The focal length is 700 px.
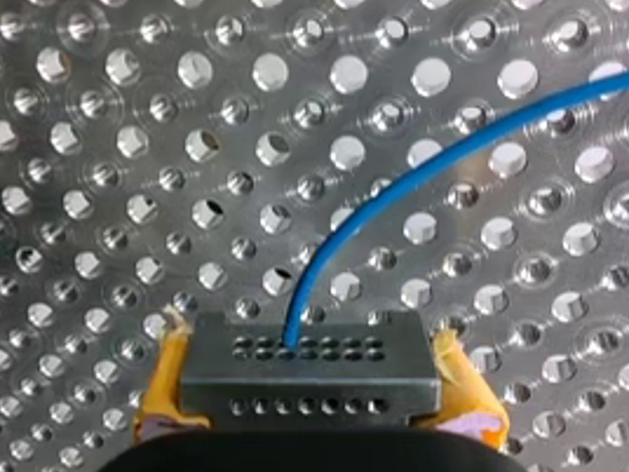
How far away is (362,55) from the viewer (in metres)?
0.175

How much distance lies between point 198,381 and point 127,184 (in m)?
0.102

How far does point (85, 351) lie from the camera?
0.759 ft

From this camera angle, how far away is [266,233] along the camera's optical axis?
0.200 metres

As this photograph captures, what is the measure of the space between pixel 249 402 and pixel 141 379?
0.129 m

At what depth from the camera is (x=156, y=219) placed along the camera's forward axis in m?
0.205

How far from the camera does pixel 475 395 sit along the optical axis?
11.7cm

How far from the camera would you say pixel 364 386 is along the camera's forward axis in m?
0.111

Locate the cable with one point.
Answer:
(472, 144)

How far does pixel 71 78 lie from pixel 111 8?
0.076 ft

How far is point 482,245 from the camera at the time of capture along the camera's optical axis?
0.190 m

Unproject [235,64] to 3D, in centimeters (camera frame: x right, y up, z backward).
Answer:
(-2.0, 4.4, -18.1)

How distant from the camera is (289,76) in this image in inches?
7.09

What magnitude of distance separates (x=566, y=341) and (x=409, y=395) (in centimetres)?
10.1

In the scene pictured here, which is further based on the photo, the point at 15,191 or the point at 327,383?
the point at 15,191

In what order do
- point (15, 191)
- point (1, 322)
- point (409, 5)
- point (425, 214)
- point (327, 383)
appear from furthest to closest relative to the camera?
point (1, 322)
point (15, 191)
point (425, 214)
point (409, 5)
point (327, 383)

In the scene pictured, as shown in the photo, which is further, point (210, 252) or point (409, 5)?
point (210, 252)

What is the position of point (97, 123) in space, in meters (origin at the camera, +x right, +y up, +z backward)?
(-0.060, 0.031, -0.195)
